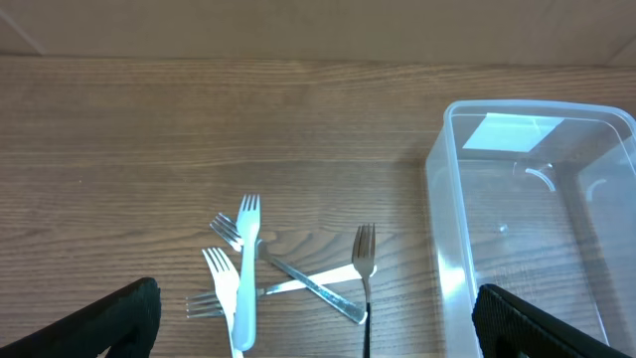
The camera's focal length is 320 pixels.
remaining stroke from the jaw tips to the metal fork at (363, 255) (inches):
8.2
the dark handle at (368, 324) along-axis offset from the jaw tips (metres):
0.155
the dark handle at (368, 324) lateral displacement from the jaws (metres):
0.049 to the right
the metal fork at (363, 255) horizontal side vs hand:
right
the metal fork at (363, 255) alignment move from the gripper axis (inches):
1.9 to the right, 6.1 down
